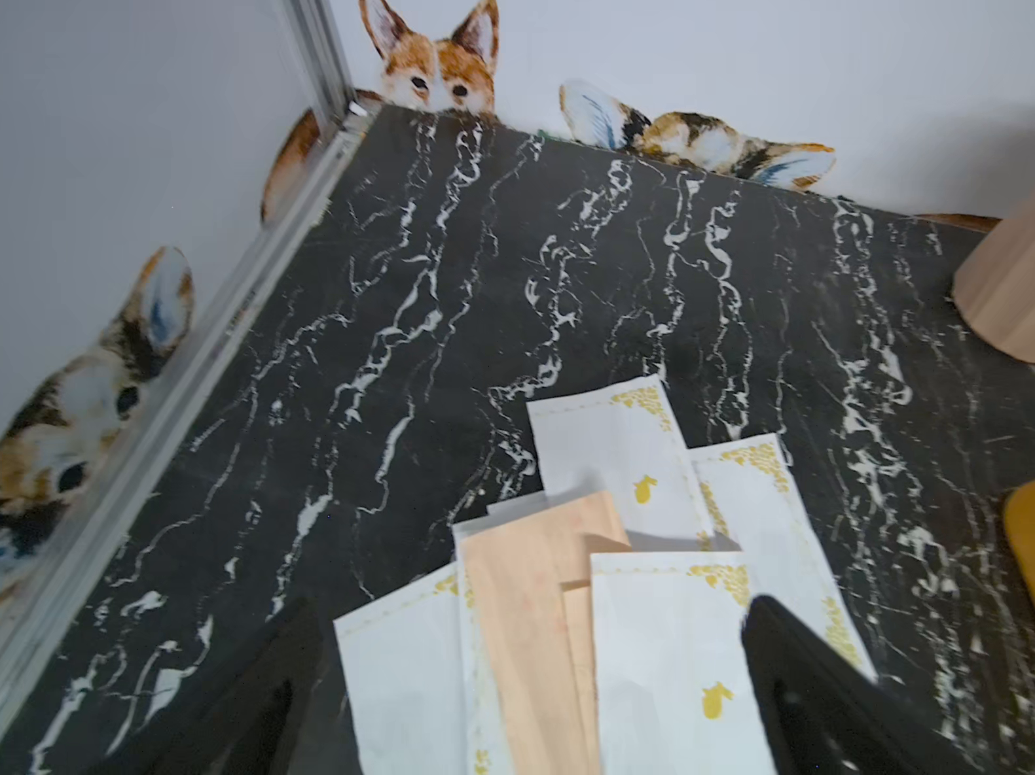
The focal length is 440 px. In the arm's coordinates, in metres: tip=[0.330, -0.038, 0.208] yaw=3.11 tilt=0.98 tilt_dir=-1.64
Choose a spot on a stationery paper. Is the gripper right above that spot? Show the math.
Stationery paper: at (397, 637)
Going straight down, the gripper lands at: (514, 630)
Gap right in the image: about -0.069 m
Gap up in the image: about -0.003 m
Image right, in the arm's axes = (cos(yaw), sin(yaw)) = (cos(3.11), sin(3.11)) = (-1.000, 0.032)
Image up, in the arm's axes = (-sin(yaw), cos(yaw)) = (-0.032, -1.000)
Move = gap right * image right + gap up * image up = -0.069 * (-1.000, 0.032) + (-0.003) * (-0.032, -1.000) = (0.069, 0.001) m
Goal = tip + move = (0.330, -0.038) + (0.069, 0.001) = (0.399, -0.037) m
Distance to move = sqrt(0.069^2 + 0.001^2) = 0.069 m
Lined up (within 0.02 m)? 0.069 >= 0.02, so no
